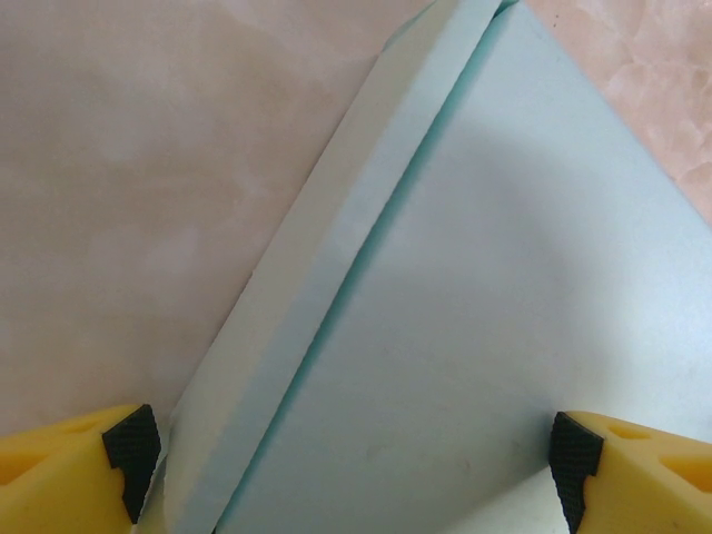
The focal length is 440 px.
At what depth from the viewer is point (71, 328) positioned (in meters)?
0.089

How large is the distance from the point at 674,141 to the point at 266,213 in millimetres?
153

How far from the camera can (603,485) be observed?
75mm

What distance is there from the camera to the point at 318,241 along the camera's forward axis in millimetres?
72

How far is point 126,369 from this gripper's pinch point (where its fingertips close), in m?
0.051

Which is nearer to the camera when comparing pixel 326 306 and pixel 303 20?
pixel 326 306

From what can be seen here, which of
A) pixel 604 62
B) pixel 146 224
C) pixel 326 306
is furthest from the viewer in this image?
pixel 604 62

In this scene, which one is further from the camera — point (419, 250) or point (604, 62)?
point (604, 62)

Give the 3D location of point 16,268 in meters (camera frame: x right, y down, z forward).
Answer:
(-0.065, 0.000, 0.084)

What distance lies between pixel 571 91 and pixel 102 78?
0.301 feet

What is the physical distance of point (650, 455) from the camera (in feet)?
0.228

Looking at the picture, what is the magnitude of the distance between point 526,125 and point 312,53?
51 millimetres

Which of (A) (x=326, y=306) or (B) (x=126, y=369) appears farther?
(B) (x=126, y=369)

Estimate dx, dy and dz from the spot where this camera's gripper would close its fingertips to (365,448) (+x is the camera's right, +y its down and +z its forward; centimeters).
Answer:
(0.2, -0.2, -1.5)

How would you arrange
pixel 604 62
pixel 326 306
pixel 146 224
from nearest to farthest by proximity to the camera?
pixel 326 306, pixel 146 224, pixel 604 62

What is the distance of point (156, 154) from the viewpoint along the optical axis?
91 mm

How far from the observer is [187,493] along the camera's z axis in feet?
0.225

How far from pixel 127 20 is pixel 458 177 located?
0.072 meters

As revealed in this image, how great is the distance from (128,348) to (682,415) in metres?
0.136

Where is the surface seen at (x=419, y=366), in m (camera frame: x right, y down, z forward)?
(0.013, 0.018, 0.081)

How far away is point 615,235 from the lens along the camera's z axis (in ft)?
0.306

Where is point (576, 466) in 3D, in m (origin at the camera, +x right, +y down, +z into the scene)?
(0.044, 0.038, 0.084)

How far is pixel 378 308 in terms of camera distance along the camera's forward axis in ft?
0.248

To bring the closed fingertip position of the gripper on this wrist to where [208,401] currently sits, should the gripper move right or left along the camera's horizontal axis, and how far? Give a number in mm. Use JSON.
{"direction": "left", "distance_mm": 27}

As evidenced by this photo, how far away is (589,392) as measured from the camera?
97 millimetres

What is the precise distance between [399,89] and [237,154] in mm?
40

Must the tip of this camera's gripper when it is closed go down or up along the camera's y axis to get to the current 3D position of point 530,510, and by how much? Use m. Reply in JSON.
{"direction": "down", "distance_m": 0.019}
